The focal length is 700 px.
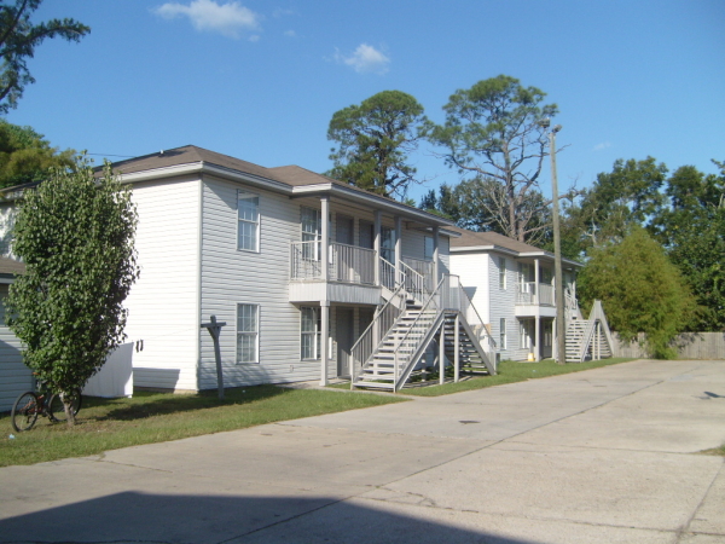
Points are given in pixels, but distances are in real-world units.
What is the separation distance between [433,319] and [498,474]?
12257 millimetres

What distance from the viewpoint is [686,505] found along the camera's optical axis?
23.0ft

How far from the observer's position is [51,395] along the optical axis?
1234cm

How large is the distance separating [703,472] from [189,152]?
15.0m

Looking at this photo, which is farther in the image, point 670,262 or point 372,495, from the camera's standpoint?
point 670,262

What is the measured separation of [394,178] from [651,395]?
115 ft

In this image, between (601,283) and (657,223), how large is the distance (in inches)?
779

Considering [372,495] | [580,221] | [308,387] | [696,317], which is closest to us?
[372,495]

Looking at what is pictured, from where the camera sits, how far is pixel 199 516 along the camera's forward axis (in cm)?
673

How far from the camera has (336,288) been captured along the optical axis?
774 inches

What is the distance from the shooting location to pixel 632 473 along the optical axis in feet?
28.4

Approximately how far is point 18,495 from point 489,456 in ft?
19.5

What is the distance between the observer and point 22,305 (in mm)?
11758

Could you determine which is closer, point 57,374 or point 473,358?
point 57,374

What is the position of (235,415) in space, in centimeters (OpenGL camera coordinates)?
(-251, -282, -1387)

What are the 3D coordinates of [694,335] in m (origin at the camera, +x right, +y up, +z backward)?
(18.60, -3.56, -39.53)

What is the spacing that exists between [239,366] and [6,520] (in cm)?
1190

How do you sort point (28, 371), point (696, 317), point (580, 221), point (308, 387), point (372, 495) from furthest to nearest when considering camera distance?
point (580, 221)
point (696, 317)
point (308, 387)
point (28, 371)
point (372, 495)

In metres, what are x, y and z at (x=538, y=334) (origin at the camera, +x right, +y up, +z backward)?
(8.88, -3.14, -35.59)

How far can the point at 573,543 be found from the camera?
19.1 ft

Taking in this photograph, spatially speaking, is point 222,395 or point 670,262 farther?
point 670,262

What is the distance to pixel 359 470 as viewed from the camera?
891cm

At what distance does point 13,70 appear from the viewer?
21.9m
